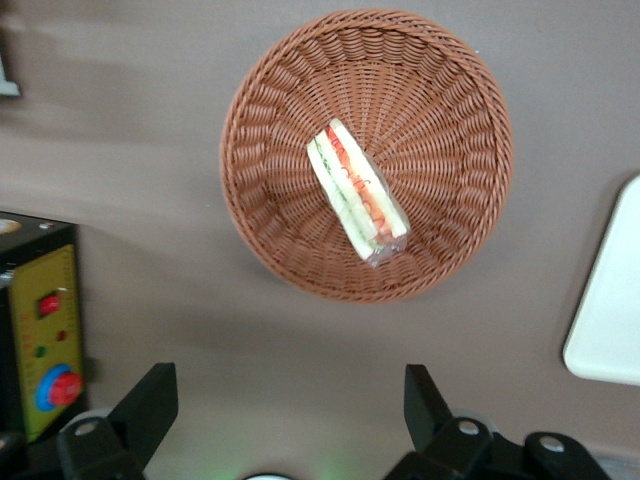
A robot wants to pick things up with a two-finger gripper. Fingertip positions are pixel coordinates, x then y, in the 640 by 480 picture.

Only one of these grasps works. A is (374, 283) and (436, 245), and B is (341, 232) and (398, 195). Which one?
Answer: B

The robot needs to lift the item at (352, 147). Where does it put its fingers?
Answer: [[335, 227], [398, 186]]

